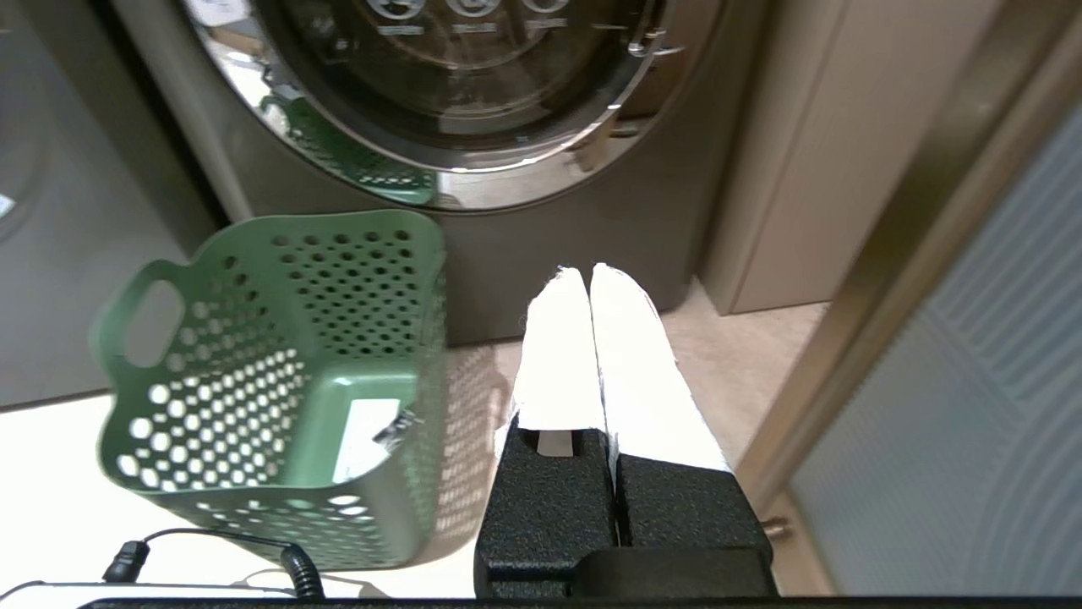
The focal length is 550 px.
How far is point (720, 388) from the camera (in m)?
0.876
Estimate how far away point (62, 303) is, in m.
0.722
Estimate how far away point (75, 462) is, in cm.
78.4
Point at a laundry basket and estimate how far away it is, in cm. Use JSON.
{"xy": [302, 362], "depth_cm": 82.6}
